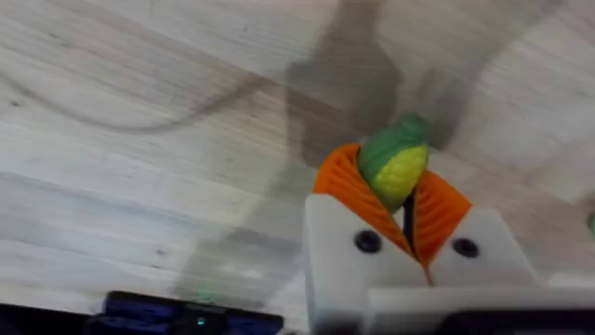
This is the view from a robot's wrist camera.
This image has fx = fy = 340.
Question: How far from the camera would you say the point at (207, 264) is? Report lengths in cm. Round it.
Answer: around 30 cm

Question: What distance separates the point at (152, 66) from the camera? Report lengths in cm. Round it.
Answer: around 19 cm

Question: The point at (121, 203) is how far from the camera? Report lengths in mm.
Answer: around 251 mm

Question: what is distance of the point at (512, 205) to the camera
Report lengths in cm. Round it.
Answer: around 27 cm

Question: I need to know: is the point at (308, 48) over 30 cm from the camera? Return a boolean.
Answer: false

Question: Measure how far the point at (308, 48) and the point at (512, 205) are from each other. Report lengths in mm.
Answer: around 206 mm

